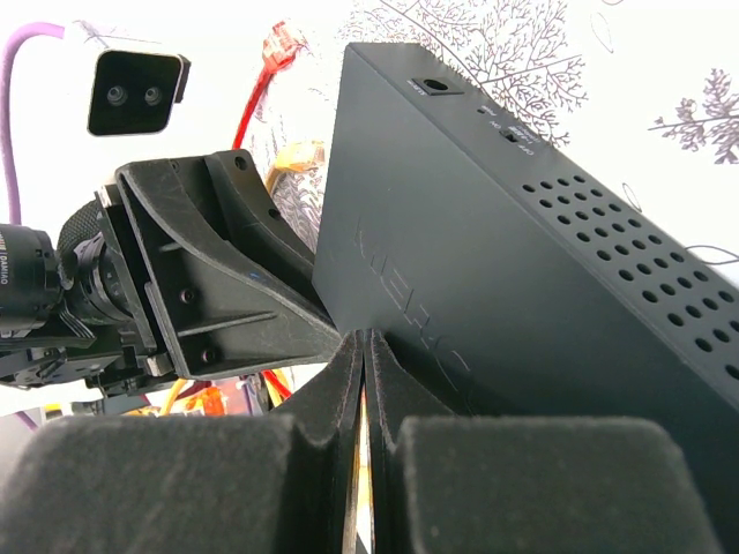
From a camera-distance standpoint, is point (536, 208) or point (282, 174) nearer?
point (536, 208)

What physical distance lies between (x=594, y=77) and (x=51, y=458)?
0.349ft

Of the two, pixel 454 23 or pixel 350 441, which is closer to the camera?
pixel 350 441

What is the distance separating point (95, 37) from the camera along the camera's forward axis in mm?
185

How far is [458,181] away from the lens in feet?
0.32

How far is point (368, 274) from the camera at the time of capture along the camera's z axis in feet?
0.48

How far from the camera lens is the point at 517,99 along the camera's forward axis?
11.0cm

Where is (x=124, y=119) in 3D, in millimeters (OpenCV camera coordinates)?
(-115, -76, 210)

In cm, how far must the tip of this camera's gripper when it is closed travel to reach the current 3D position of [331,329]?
3.4

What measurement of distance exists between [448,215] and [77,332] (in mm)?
269

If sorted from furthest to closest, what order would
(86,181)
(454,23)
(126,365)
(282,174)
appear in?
(86,181), (126,365), (282,174), (454,23)

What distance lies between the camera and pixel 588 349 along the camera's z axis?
0.08 meters

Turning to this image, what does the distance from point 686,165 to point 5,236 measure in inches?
10.92

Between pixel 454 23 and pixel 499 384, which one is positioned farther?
pixel 454 23

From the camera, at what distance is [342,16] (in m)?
0.17

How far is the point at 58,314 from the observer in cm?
27.0

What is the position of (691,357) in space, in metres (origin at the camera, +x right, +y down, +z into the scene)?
(0.046, 0.011, 0.064)

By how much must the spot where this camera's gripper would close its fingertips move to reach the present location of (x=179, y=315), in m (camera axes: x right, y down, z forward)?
(-0.081, -0.005, 0.046)

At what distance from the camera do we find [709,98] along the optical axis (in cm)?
7.6

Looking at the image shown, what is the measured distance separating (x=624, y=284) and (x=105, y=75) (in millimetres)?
212

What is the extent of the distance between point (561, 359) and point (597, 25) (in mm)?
66

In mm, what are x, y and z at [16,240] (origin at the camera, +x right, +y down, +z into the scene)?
(-178, -21, 226)

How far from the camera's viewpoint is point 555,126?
10.2 cm

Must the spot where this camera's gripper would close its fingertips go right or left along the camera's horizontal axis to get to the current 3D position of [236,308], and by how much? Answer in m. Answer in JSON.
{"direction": "left", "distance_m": 0.056}

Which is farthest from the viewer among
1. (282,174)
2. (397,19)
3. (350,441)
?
(282,174)

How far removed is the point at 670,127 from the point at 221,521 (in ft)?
0.31

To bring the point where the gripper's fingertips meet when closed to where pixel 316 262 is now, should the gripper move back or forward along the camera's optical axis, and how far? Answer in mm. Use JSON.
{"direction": "forward", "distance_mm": 35}
